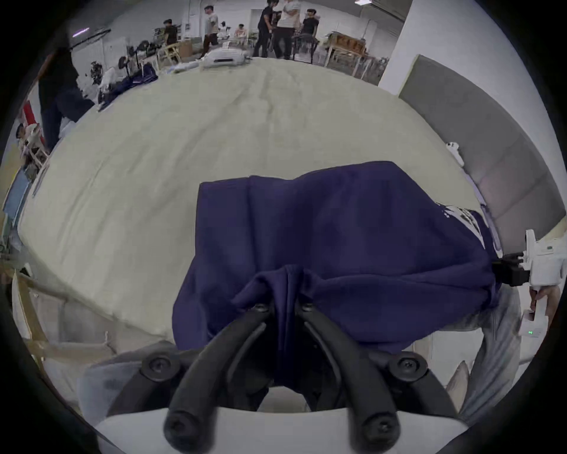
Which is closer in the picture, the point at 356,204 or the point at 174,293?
the point at 174,293

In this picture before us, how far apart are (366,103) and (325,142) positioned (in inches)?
13.45

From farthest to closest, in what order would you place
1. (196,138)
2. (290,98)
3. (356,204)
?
1. (290,98)
2. (196,138)
3. (356,204)

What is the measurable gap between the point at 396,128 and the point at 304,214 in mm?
423

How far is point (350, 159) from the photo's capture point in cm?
21.9

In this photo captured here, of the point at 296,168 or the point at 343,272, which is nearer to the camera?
the point at 343,272

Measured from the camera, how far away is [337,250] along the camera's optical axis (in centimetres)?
14.2

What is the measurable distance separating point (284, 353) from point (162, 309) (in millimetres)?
110

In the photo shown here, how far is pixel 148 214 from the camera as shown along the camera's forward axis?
0.456 ft

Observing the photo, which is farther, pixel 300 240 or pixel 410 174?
pixel 410 174

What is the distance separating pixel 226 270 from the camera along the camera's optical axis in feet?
0.401

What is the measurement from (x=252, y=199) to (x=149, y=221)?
0.366ft

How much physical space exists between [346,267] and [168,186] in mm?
201

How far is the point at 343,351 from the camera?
0.177ft

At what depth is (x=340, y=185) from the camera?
164 millimetres

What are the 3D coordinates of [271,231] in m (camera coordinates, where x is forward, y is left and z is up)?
(0.135, 0.010, -0.003)

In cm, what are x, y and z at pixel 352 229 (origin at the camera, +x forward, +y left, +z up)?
(14.7, -6.3, -0.1)

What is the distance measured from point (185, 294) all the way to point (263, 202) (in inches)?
4.10

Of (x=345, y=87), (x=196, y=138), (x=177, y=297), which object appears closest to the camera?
(x=177, y=297)

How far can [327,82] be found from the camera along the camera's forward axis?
41.3 cm

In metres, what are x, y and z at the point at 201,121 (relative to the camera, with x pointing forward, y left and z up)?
(0.213, 0.132, 0.170)

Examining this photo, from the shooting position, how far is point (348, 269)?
137 mm

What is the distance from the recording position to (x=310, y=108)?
10.87 inches
